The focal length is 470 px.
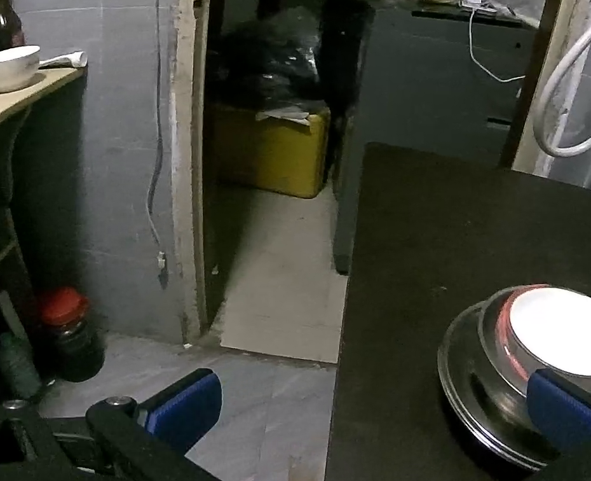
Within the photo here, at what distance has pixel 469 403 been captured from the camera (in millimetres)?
261

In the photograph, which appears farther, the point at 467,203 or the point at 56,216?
the point at 56,216

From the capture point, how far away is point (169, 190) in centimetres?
105.4

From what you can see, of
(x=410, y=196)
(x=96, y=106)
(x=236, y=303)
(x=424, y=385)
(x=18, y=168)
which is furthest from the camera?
(x=236, y=303)

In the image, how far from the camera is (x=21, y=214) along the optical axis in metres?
1.124

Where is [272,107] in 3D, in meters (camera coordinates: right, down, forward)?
(-0.100, -0.517, 1.801)

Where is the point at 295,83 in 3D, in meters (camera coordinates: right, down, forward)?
(-0.012, -0.606, 1.771)

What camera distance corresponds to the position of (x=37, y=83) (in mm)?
802

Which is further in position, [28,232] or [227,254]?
[227,254]

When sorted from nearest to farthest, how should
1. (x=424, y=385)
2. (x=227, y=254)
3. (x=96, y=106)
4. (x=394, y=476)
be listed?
(x=394, y=476) → (x=424, y=385) → (x=96, y=106) → (x=227, y=254)

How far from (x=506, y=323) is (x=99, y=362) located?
47.33 inches

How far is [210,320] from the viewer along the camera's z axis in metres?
1.369

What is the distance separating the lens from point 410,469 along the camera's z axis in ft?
0.848

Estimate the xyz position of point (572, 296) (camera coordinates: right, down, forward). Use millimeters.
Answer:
(190, 38, 286)

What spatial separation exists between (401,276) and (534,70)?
73.2 centimetres

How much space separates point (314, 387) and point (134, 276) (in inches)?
22.30

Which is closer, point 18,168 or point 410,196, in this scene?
point 410,196

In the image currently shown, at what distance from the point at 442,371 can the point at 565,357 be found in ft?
0.263

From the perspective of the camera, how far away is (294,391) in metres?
1.216

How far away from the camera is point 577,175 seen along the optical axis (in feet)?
2.767

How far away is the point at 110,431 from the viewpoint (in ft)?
0.272

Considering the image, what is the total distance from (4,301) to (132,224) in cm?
43.5

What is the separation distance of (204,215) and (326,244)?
692 millimetres
